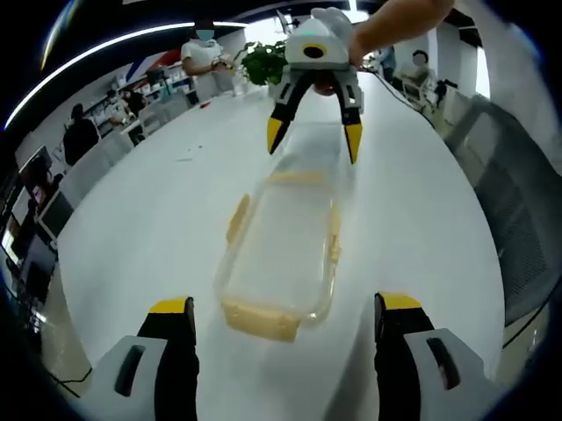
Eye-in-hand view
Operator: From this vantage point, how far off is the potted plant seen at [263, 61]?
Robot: 58.1 centimetres
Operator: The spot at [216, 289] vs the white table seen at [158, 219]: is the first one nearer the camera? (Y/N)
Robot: Y
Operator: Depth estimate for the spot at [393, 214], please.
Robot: 19.1 centimetres
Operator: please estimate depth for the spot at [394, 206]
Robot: 19.9 centimetres
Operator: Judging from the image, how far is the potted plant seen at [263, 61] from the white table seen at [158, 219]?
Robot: 72.1 centimetres
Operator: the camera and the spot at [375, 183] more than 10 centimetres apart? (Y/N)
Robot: Y
